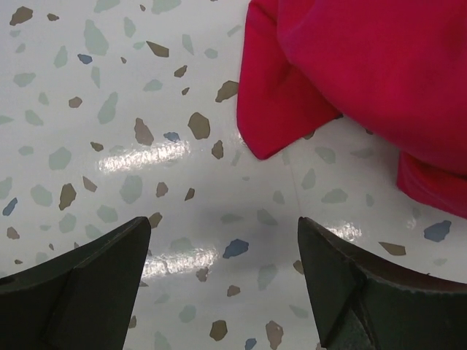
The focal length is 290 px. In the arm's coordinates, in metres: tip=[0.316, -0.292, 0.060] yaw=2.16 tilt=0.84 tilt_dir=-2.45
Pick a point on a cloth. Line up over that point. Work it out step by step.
Cloth: pixel (383, 62)
Where the gripper would land: (233, 212)
Offset right in the image ≈ 0.074 m
Offset up in the image ≈ 0.077 m
Image right, in the arm's axes = (cos(yaw), sin(yaw)) = (cos(2.16), sin(2.16)) = (-0.556, 0.831)
Image up, in the arm's axes = (-sin(yaw), cos(yaw)) = (-0.831, -0.556)
Move = offset right · image right + offset up · image up = 0.074 · (-0.556, 0.831) + 0.077 · (-0.831, -0.556) = (-0.105, 0.019) m
Target = tip + move = (0.316, -0.292) + (-0.105, 0.019) = (0.211, -0.273) m
Distance to move = √((-0.105)² + 0.019²) = 0.107 m
Lined up before moving (within 0.02 m)? 0.107 ≥ 0.02, so no
